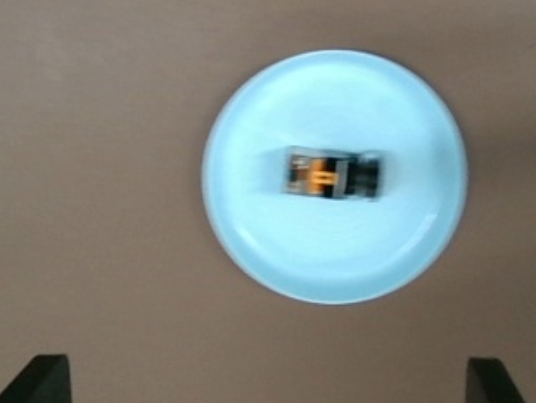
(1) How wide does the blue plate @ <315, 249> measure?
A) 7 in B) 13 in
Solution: A
